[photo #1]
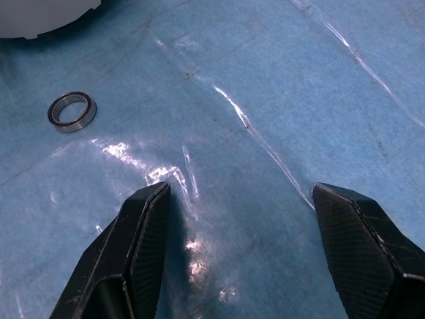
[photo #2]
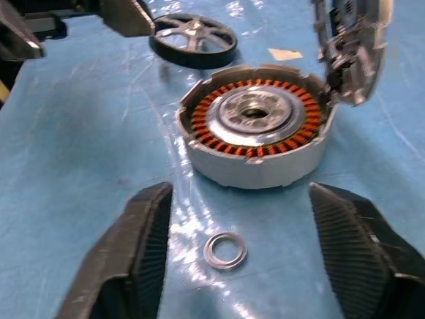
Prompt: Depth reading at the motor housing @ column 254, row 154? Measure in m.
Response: 0.153 metres

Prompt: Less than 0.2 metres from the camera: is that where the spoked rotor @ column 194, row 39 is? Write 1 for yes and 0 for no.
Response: 0

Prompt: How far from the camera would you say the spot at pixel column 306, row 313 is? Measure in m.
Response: 0.124 metres

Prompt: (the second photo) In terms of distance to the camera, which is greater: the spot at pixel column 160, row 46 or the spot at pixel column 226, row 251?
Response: The spot at pixel column 160, row 46

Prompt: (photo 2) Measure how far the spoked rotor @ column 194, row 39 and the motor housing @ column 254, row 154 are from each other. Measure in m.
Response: 0.154 metres

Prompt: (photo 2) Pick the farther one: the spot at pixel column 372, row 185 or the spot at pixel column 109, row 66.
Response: The spot at pixel column 109, row 66

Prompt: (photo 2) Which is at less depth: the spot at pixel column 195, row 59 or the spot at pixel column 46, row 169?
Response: The spot at pixel column 46, row 169

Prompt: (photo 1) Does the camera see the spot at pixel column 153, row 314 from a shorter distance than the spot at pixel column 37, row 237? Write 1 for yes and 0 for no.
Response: 1

